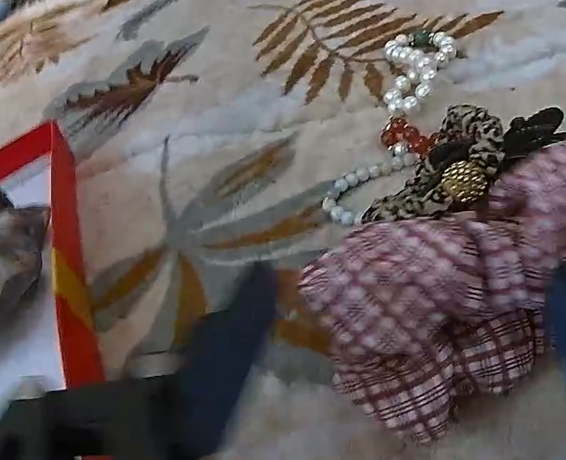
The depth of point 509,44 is 234 millimeters.
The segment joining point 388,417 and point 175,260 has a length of 124 millimeters.
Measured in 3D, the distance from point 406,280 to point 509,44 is 202 millimeters.
